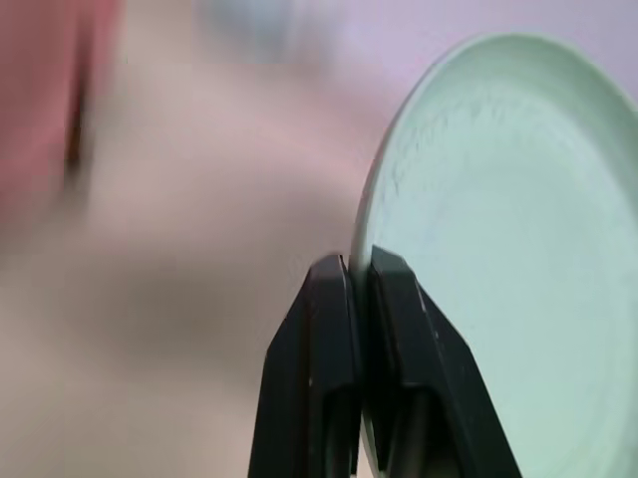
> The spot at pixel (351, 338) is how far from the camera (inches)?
2.6 in.
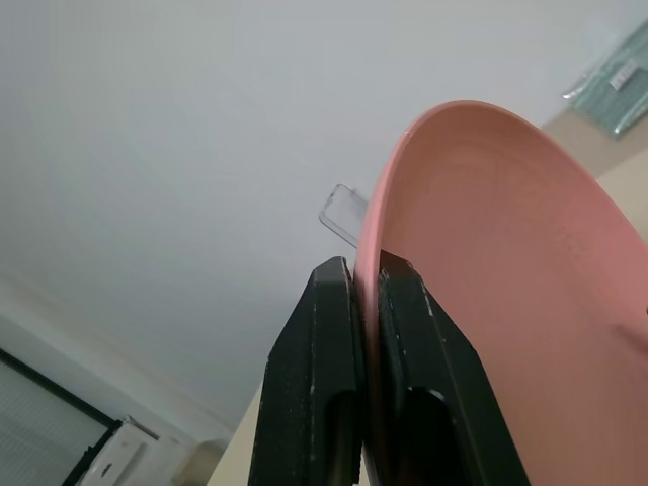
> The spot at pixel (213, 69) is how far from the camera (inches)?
29.1 in.
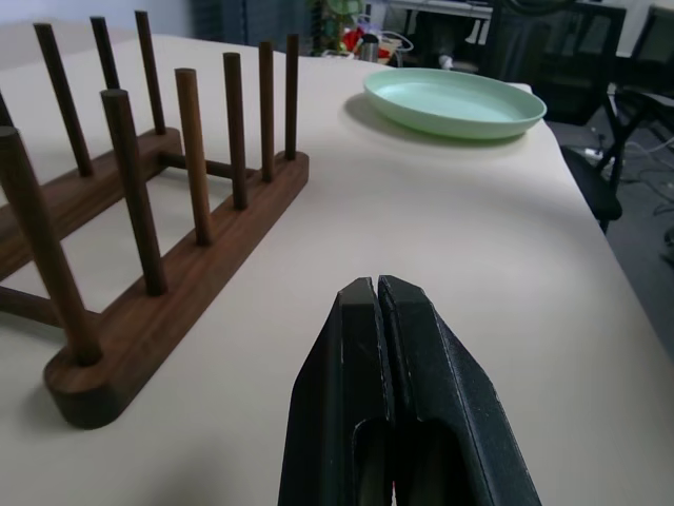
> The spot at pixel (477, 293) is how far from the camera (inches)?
8.6 in.
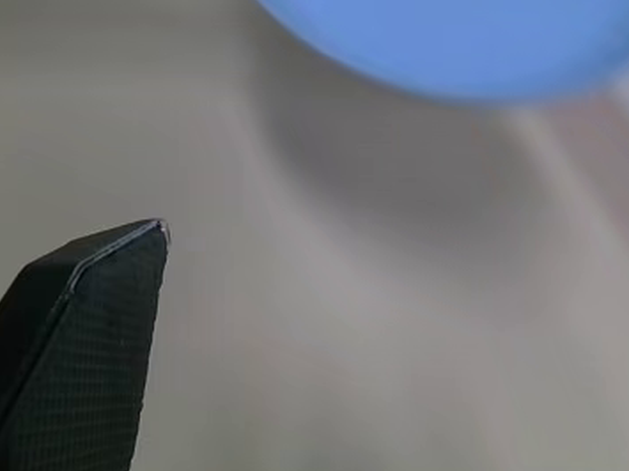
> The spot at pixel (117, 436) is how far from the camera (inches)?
3.3 in.
